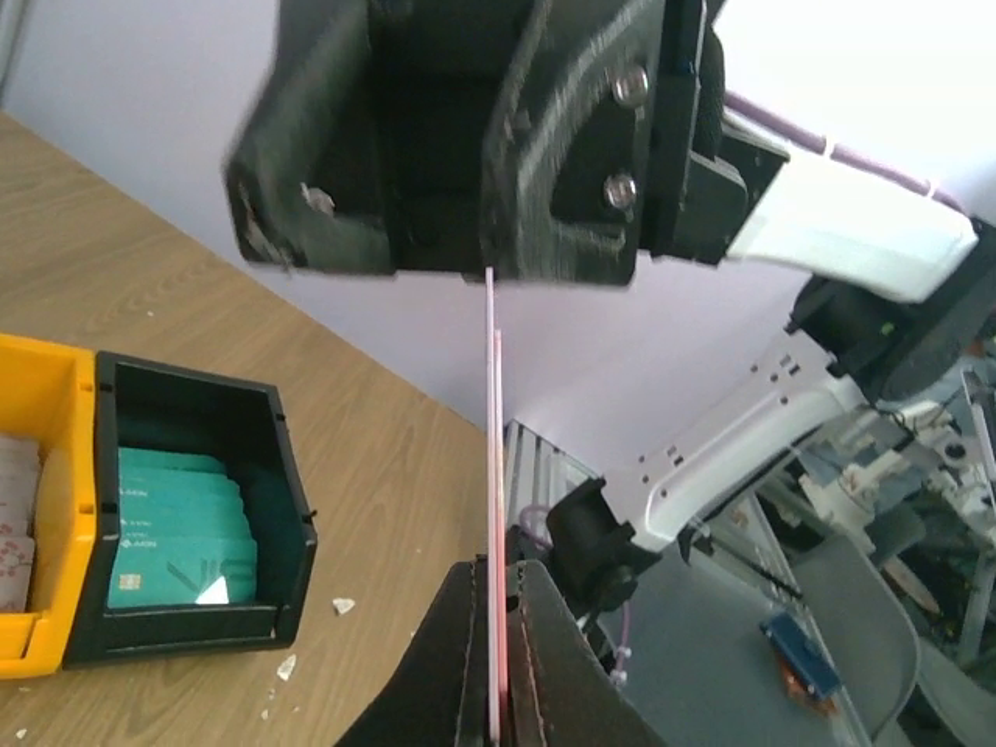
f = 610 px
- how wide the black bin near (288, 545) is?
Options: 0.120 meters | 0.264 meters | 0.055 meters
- 0.120 meters
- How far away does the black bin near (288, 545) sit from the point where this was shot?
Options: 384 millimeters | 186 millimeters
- 384 millimeters
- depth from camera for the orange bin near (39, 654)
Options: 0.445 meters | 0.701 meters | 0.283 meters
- 0.283 meters
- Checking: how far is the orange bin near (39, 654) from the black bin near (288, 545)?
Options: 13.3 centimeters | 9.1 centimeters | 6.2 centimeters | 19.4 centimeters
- 13.3 centimeters
